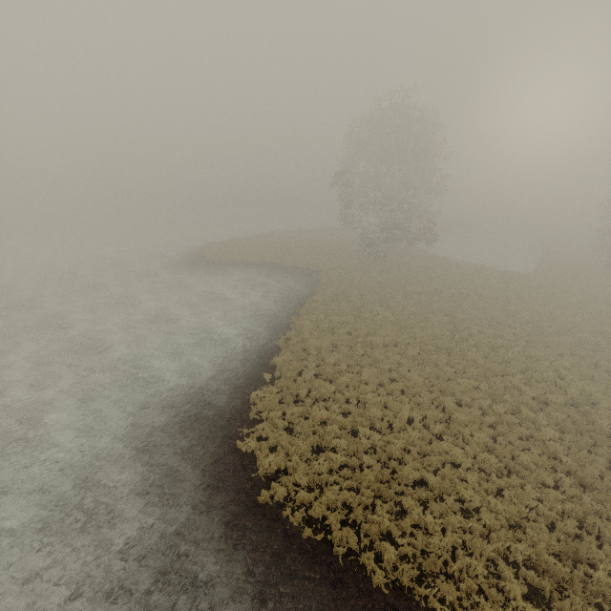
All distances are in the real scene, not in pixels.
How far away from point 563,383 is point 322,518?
49.3ft

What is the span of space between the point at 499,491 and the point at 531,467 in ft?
6.22

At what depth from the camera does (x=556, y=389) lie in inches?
644

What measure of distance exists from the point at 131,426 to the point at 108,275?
22.9m

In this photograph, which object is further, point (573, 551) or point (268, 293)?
point (268, 293)

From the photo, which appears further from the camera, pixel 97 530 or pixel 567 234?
pixel 567 234

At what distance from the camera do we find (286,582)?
8.57 meters

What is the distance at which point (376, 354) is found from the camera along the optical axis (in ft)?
60.4

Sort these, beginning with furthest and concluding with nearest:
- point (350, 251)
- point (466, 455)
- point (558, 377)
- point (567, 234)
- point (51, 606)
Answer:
point (567, 234)
point (350, 251)
point (558, 377)
point (466, 455)
point (51, 606)

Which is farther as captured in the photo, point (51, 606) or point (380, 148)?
point (380, 148)

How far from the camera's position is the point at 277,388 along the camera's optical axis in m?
15.7

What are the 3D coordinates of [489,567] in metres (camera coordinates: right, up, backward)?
(5.44, -7.75, -9.04)

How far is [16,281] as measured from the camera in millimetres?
28594

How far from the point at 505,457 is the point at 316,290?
19.7 metres

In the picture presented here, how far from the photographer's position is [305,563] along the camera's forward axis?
8.98 metres

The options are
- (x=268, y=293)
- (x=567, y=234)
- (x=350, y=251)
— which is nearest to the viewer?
(x=268, y=293)

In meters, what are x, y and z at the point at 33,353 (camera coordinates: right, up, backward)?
(-16.23, -2.88, -18.25)

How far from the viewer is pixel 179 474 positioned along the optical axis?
11.5 metres

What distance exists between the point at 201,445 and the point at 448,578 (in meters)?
9.46

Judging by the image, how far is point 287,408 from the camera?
14.4 meters

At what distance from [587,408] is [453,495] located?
9707 mm

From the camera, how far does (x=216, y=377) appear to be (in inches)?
659

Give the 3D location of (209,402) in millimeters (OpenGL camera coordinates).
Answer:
(-4696, -4743, -14953)
